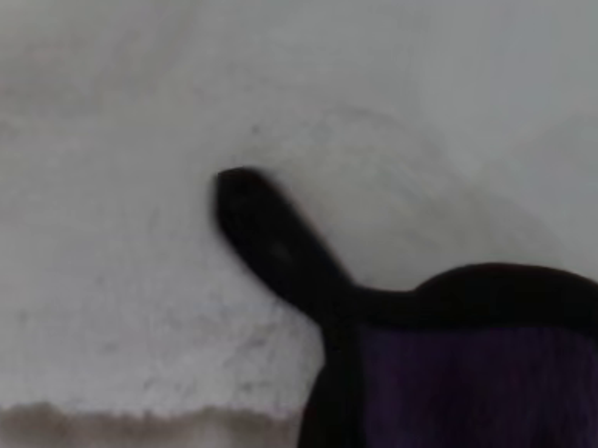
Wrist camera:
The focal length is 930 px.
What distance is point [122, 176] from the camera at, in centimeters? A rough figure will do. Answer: The camera is 22 centimeters from point [122, 176].
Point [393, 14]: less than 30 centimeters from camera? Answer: yes
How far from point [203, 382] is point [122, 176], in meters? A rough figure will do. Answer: That's roughly 0.05 meters.
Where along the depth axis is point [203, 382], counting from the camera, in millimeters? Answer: 209 millimeters from the camera.
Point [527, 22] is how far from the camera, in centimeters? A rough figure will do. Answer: Point [527, 22] sits about 24 centimeters away.
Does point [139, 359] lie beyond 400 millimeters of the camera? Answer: no
